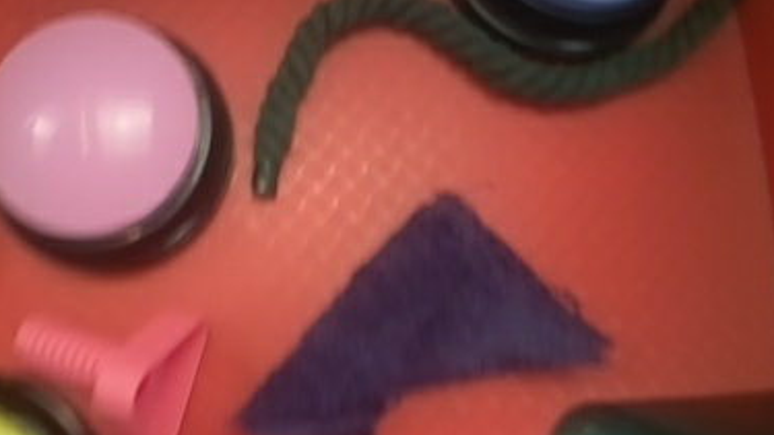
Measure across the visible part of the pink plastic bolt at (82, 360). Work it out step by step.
Physical span: about 6.1 cm
Opposite edges: (15, 340), (188, 393)
Apparent span = sqrt((188 - 15)^2 + (393 - 340)^2) = 181 px
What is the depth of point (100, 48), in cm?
21.5
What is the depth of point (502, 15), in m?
0.235
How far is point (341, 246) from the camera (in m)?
0.241
